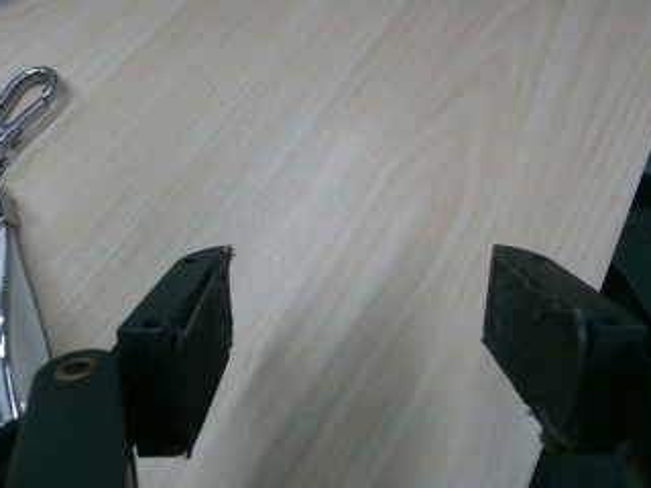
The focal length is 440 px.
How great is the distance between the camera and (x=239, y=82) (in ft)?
0.567

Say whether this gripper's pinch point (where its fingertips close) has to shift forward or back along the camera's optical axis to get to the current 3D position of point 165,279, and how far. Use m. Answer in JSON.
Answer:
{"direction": "back", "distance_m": 0.030}

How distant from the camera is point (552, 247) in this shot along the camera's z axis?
0.144 meters

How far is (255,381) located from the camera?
0.417ft

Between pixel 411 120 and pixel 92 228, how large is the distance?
11.9cm

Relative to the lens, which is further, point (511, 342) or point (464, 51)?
point (464, 51)

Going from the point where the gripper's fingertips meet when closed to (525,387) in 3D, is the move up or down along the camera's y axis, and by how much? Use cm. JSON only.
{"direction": "down", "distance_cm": 1.9}

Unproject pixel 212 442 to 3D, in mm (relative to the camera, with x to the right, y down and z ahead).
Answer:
(-31, 54, 121)

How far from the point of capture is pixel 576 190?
0.503 feet

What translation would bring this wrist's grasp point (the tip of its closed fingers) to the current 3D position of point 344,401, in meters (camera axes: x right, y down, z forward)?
(-0.004, 0.037, 0.011)

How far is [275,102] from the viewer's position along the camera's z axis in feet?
0.553

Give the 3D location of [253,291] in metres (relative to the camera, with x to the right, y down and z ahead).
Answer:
(-0.023, 0.015, 0.138)

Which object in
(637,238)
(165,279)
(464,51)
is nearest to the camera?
(165,279)

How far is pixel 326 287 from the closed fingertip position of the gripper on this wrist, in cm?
2.8

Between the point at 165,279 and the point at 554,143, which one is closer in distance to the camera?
the point at 165,279

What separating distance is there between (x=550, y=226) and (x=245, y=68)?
0.128 m

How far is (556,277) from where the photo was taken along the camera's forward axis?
0.266ft

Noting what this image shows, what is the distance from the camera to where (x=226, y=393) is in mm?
126

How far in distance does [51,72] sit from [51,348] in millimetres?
107

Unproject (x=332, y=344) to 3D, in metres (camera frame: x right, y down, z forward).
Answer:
(0.002, 0.030, 0.131)

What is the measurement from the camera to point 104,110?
0.167 metres

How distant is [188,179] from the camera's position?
6.08 inches

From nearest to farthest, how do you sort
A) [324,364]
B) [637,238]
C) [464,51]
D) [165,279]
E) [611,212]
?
[165,279] < [324,364] < [611,212] < [464,51] < [637,238]

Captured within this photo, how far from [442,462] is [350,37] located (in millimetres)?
160

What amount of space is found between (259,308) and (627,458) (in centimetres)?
9.7

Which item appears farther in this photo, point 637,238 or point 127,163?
point 637,238
